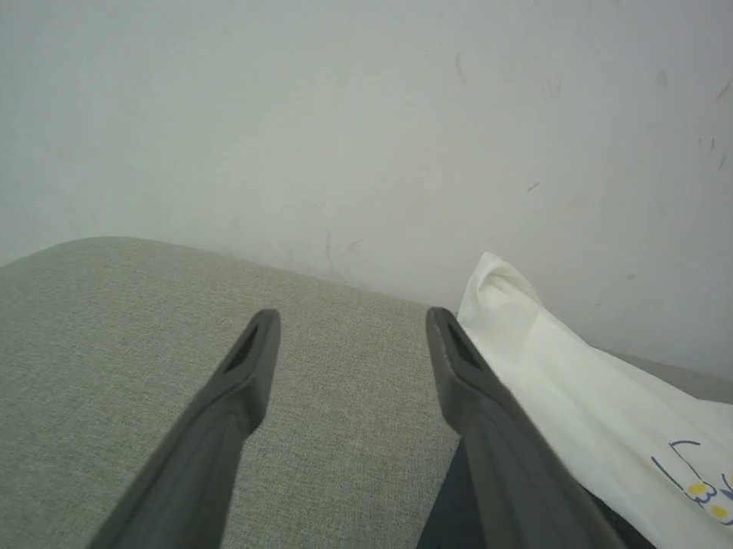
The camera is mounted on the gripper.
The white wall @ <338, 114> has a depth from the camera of 452 millimetres.
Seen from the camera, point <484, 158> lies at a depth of 439 millimetres.
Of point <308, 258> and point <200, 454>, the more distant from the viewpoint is point <308, 258>.
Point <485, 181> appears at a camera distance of 452 millimetres.
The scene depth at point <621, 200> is 429 millimetres.
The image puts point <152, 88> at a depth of 483 millimetres.
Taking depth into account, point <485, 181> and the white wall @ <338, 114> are 194 millimetres apart.
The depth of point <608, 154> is 409 millimetres.
